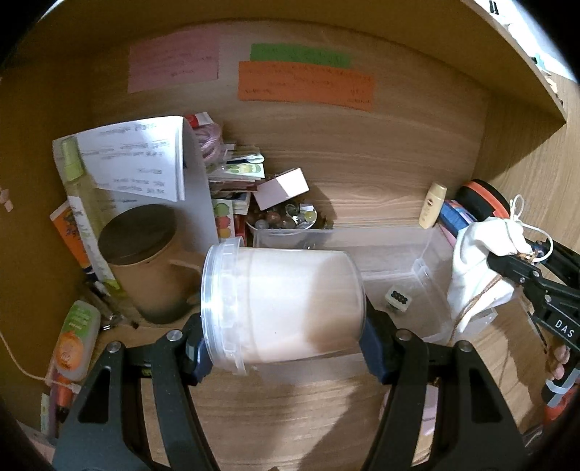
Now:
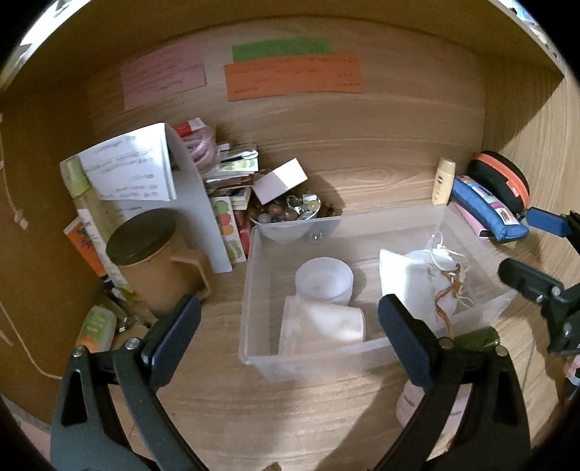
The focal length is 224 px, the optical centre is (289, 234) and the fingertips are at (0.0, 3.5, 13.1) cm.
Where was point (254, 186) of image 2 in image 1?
[256, 192]
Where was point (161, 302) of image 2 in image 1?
[154, 303]
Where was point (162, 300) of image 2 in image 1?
[155, 301]
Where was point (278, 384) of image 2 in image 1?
[274, 391]
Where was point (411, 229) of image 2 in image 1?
[399, 247]
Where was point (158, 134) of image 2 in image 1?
[174, 128]
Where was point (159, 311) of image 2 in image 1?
[150, 312]
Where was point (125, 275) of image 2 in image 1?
[117, 272]
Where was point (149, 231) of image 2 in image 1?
[149, 230]
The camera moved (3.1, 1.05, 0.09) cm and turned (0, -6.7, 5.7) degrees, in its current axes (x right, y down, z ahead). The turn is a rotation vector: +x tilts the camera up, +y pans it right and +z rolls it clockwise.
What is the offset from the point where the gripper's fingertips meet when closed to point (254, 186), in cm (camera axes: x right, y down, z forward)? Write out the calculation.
In image 1: (256, 192)
Lens distortion: small
Without the rotation = (256, 192) rotated by (0, 6.7, -5.7) degrees = (278, 195)
Shift in x = 278 - 254 = 24 px
Pixels from centre = 278 - 289 = -11 px
Depth = (focal length * move right - pixels from centre * move ahead) / shift = (224 * 3.1 - (-11) * 0.09) / 24 = (694.4 - (-0.99)) / 24 = 695.39 / 24 = 29.0 cm
Right of the camera ≈ -4.7 cm
Down from the camera ≈ -6.4 cm
Offset = (right, down, depth) - fingertips = (-4.7, -6.4, 29.0) - (0.0, 3.5, 13.1) = (-4.7, -9.9, 15.9) cm
Between the fingers? no
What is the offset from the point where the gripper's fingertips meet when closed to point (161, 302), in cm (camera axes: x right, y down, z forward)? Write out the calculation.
In image 1: (154, 303)
Lens distortion: large, but it mostly cancels out here
Without the rotation = (154, 303) rotated by (0, 6.7, -5.7) degrees = (194, 310)
Shift in x = 194 - 161 = 33 px
Pixels from centre = 194 - 289 = -95 px
Depth = (focal length * move right - pixels from centre * move ahead) / shift = (224 * 3.1 - (-95) * 0.09) / 33 = (694.4 - (-8.55)) / 33 = 702.95 / 33 = 21.3 cm
Right of the camera ≈ -14.4 cm
Down from the camera ≈ 7.7 cm
Offset = (right, down, depth) - fingertips = (-14.4, 7.7, 21.3) - (0.0, 3.5, 13.1) = (-14.4, 4.2, 8.2) cm
Between the fingers? no
